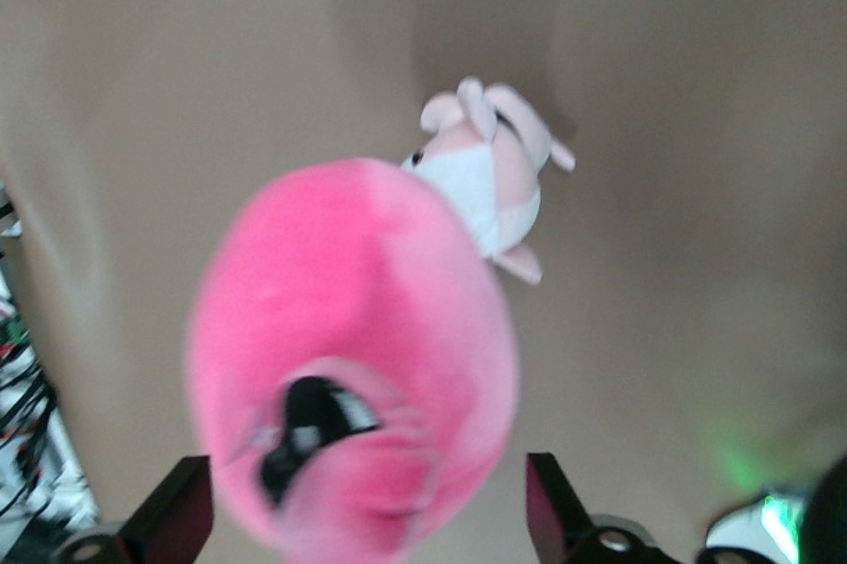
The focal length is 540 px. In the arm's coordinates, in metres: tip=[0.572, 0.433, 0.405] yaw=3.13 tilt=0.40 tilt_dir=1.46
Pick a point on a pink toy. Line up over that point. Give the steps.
Pink toy: pixel (353, 361)
Spot straight below the gripper: (369, 456)
Gap right in the image ≈ -0.008 m
Gap up in the image ≈ 0.015 m
Image right, in the arm's axes = (cos(yaw), sin(yaw)) = (cos(3.13), sin(3.13)) = (-1.000, 0.012)
Image up, in the arm's axes = (-sin(yaw), cos(yaw)) = (-0.012, -1.000)
Move = gap right × image right + gap up × image up = -0.008 × (-1.000, 0.012) + 0.015 × (-0.012, -1.000) = (0.008, -0.015) m
New position = tip + move = (0.572, 0.433) + (0.008, -0.015) = (0.580, 0.418) m
Distance to move = √(0.008² + (-0.015)²) = 0.017 m
Already lined up (within 0.02 m)? 0.017 < 0.02, so yes
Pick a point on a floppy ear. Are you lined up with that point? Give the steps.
Floppy ear: pixel (479, 112)
Spot straight below the gripper: (369, 456)
Gap right in the image ≈ 0.056 m
Gap up in the image ≈ 0.042 m
Image right, in the arm's axes = (cos(yaw), sin(yaw)) = (cos(3.13), sin(3.13)) = (-1.000, 0.012)
Image up, in the arm's axes = (-sin(yaw), cos(yaw)) = (-0.012, -1.000)
Move = gap right × image right + gap up × image up = 0.056 × (-1.000, 0.012) + 0.042 × (-0.012, -1.000) = (-0.057, -0.041) m
New position = tip + move = (0.572, 0.433) + (-0.057, -0.041) = (0.515, 0.392) m
Distance to move = √((-0.057)² + (-0.041)²) = 0.070 m
Lined up (within 0.02 m)? 0.070 ≥ 0.02, so no
